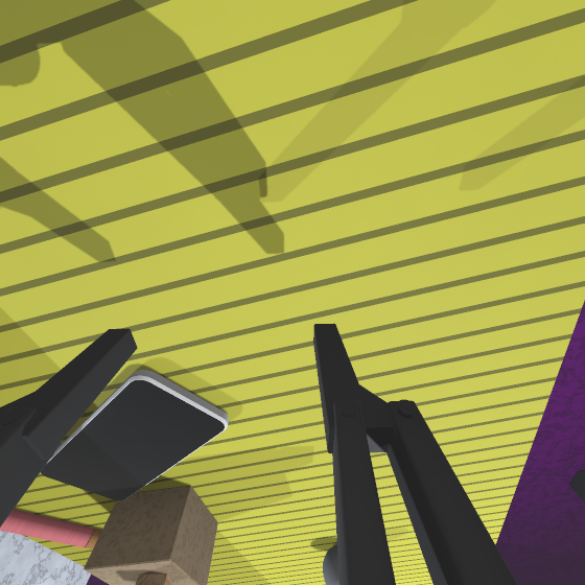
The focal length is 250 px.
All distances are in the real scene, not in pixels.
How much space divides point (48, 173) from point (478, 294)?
0.22 metres

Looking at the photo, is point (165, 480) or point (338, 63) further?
point (165, 480)

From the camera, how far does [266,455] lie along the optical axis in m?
0.22

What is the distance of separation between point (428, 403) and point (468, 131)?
0.18 m

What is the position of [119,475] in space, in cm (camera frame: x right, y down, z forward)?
(-14.6, 15.5, 21.0)

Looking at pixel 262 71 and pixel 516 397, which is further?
pixel 516 397

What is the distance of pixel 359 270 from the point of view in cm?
13.5

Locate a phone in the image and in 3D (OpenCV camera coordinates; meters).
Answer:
(135, 437), at (-0.117, 0.108, 0.186)

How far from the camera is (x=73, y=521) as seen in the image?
10.45 inches

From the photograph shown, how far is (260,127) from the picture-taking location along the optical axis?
0.10 meters

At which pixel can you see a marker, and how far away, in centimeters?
(50, 529), 25.1 centimeters

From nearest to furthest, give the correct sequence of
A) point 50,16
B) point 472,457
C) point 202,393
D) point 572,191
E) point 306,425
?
point 50,16 < point 572,191 < point 202,393 < point 306,425 < point 472,457

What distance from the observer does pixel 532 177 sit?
11.5 cm

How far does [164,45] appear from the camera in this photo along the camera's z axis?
90 mm

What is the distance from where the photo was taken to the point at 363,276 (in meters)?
0.14

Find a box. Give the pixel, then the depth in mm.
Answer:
[156, 538], 205 mm

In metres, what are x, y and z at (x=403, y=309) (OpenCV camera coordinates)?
(0.066, 0.010, 0.148)

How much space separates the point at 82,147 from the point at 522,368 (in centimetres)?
28.4

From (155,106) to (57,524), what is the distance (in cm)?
39.6

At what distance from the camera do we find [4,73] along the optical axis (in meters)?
0.09
